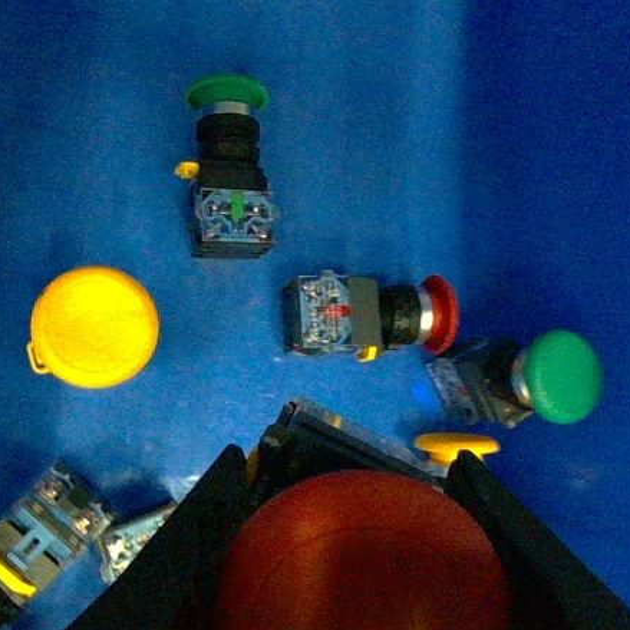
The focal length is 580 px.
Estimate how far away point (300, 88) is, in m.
0.297
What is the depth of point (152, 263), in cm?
25.2
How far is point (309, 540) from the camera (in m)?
0.072
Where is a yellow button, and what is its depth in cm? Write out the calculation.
Pixel: (95, 326)
Opposite edges: (35, 307), (154, 347)
Apparent size = √((154 − 35)² + (347 − 307)²) = 126 px
Physical size ≈ 3.6 cm
Distance = focal length × physical size / apparent size = 580 × 3.6 / 126 = 16.6 cm
